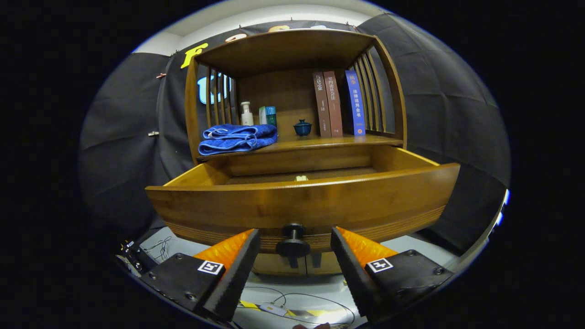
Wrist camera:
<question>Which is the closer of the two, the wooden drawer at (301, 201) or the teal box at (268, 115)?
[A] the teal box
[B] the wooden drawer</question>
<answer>[B]</answer>
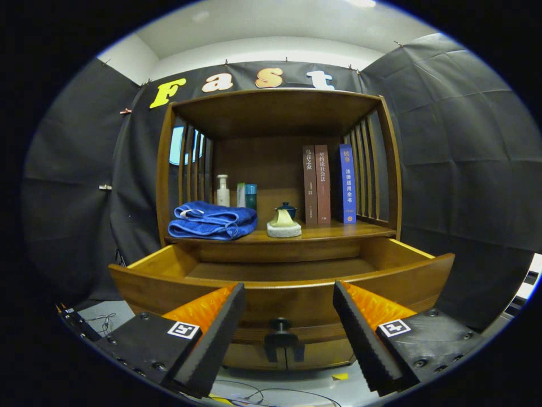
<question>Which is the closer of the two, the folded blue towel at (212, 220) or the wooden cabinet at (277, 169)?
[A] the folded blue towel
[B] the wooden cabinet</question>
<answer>[A]</answer>
